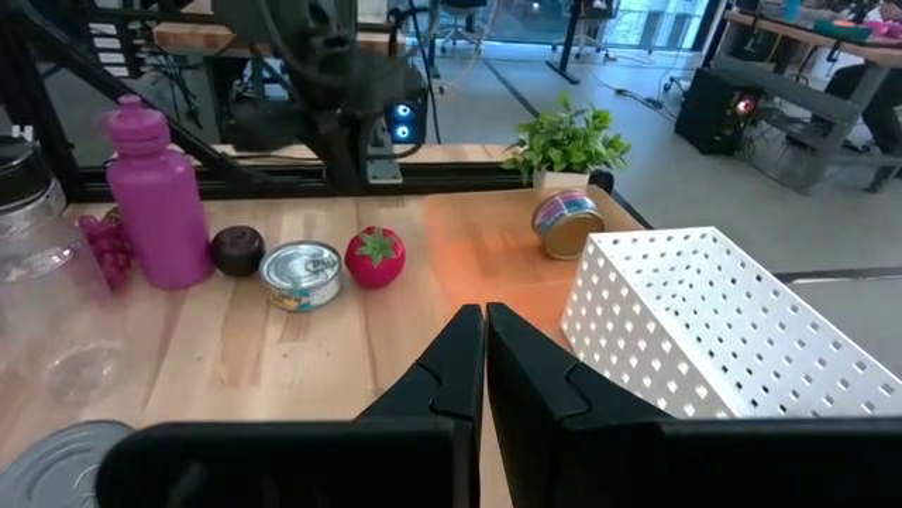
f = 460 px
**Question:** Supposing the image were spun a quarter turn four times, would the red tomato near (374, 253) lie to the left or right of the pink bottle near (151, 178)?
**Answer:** right

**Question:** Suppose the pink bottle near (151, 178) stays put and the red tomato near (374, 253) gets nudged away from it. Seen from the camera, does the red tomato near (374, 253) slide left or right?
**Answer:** right

